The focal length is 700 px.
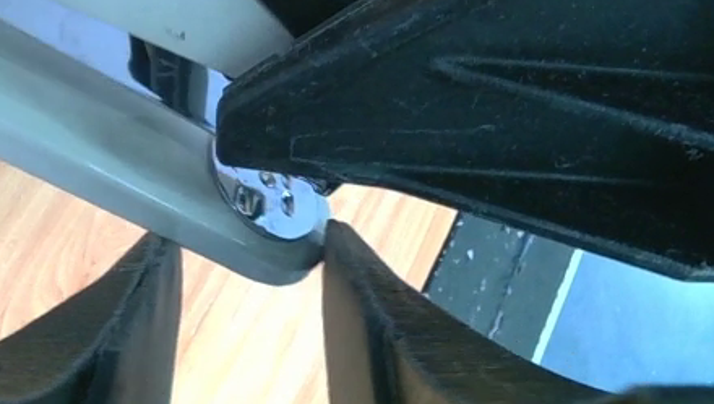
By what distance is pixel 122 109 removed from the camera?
119mm

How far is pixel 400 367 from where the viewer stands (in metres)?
0.078

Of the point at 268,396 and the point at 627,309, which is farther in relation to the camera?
the point at 627,309

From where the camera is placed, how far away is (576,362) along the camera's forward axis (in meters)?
0.508

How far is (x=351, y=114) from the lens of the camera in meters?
0.102

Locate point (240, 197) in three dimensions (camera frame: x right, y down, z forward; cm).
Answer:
(-2.1, -0.1, 12.4)

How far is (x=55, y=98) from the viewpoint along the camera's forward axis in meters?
0.110

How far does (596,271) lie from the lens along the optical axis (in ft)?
1.696

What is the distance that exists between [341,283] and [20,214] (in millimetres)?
149

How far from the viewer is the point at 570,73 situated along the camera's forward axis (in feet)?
0.321

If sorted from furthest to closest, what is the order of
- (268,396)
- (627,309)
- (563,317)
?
1. (627,309)
2. (563,317)
3. (268,396)

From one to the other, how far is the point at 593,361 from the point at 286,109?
0.475 m

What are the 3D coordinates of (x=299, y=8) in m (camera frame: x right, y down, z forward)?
(-0.008, -0.028, 0.099)

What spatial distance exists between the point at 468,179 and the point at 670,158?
0.029 meters

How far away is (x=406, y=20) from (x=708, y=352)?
0.698 m

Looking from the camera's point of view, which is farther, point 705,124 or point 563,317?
point 563,317

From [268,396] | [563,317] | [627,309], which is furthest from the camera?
[627,309]

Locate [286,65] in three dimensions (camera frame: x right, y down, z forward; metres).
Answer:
(-0.010, -0.019, 0.099)

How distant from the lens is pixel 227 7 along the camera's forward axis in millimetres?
97

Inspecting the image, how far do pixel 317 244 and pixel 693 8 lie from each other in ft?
0.237

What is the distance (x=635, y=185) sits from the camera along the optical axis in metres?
0.114

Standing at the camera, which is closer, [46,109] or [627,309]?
[46,109]

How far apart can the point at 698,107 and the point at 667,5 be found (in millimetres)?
16
